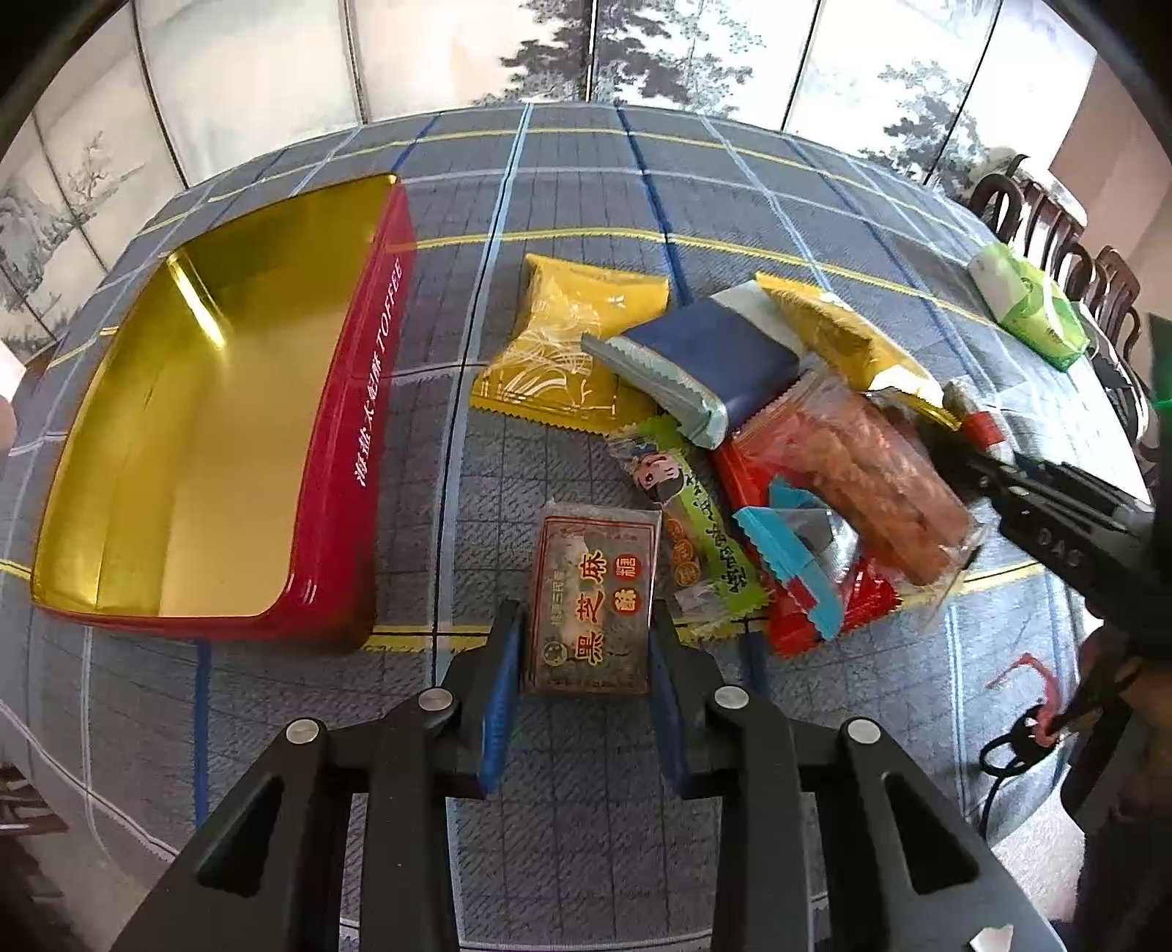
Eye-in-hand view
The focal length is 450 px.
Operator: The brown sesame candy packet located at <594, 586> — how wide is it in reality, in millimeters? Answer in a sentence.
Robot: For the brown sesame candy packet located at <594, 586>, the width is 30 millimeters.
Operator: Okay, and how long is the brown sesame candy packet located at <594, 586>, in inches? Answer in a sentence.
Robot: Physically, the brown sesame candy packet located at <594, 586> is about 1.9 inches in length.
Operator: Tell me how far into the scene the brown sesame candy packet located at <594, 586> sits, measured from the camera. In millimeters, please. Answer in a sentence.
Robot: Along the camera's viewing axis, the brown sesame candy packet located at <594, 586> is 109 millimeters out.
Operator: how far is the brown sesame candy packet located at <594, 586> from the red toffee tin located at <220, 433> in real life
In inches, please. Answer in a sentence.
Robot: A straight line from the red toffee tin located at <220, 433> to the brown sesame candy packet located at <594, 586> would be 7.6 inches long.
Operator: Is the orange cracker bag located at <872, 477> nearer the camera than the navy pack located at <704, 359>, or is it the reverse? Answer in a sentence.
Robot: Looking at the orange cracker bag located at <872, 477> and the navy pack located at <704, 359>, what sits nearer the lens is the orange cracker bag.
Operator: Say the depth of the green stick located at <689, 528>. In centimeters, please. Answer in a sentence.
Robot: The green stick located at <689, 528> lies at roughly 14.1 centimeters from the camera.
